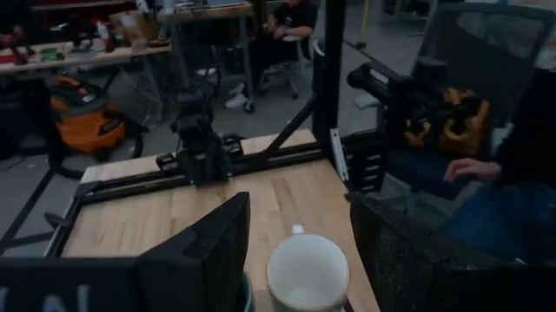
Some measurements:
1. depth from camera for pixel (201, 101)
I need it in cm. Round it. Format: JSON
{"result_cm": 60}
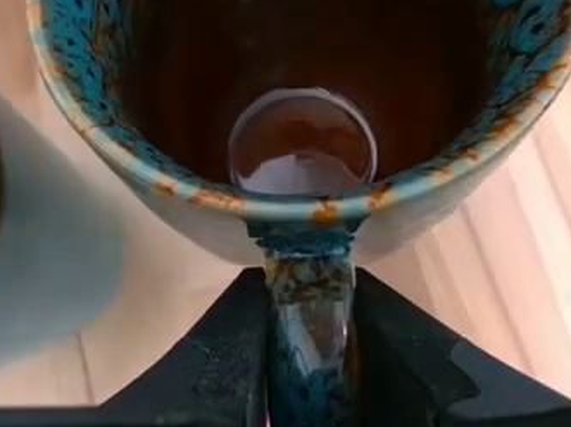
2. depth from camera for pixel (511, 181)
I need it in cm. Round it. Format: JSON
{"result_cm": 23}
